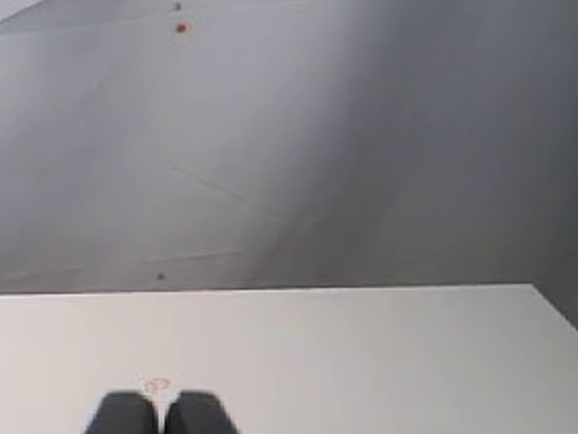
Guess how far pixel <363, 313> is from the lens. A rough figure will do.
73 cm

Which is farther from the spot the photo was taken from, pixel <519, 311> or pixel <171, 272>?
pixel <171, 272>

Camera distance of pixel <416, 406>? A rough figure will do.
61 cm

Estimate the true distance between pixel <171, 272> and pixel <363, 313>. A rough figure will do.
39 cm

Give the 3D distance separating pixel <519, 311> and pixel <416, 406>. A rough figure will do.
17 cm

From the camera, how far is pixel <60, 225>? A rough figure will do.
103 cm

